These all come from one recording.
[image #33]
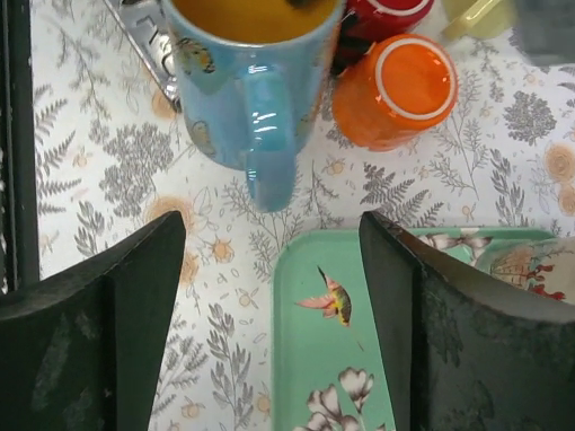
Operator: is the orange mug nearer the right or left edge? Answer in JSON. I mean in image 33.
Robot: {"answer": "right"}
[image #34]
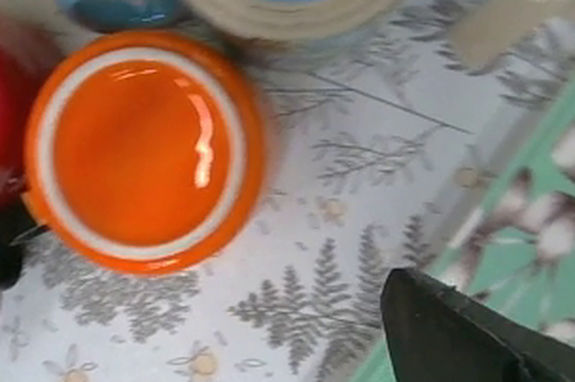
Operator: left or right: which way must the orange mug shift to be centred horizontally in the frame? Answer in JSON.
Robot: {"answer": "right"}
